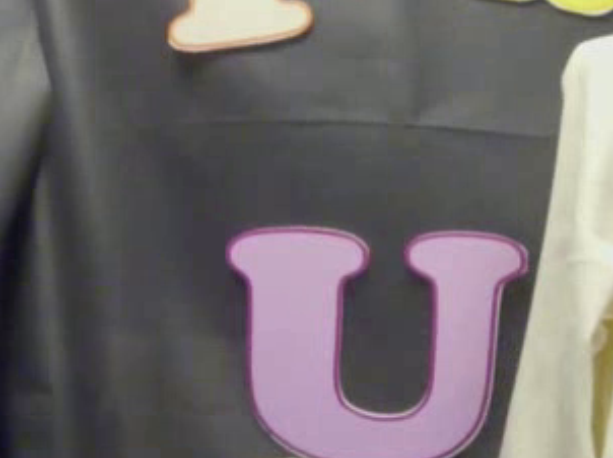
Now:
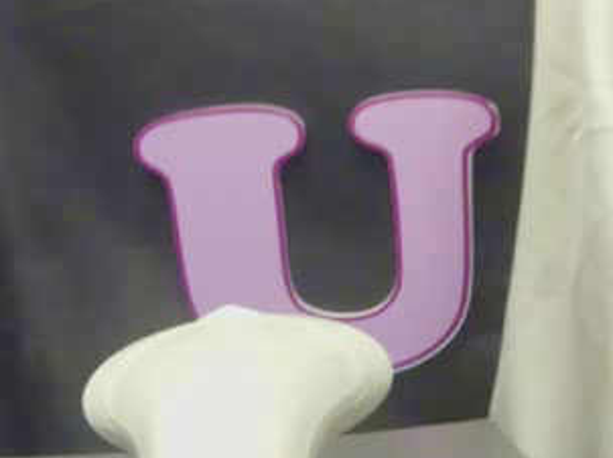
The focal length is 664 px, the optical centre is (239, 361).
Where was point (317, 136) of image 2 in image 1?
[378, 261]
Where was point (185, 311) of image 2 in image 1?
[245, 397]
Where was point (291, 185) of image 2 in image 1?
[350, 300]
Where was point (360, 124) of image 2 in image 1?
[414, 255]
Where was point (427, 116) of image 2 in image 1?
[470, 253]
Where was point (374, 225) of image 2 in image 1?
[414, 341]
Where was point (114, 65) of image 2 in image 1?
[219, 178]
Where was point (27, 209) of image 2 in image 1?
[127, 288]
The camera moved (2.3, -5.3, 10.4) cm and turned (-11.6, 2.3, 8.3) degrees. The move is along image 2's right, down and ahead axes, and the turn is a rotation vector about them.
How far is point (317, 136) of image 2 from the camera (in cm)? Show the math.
Same point in image 1: (378, 261)
Lens distortion: too large to triangulate
Depth ≈ 54.0 cm
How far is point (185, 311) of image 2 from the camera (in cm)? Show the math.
Same point in image 1: (245, 397)
Lens distortion: too large to triangulate
Depth ≈ 62.9 cm
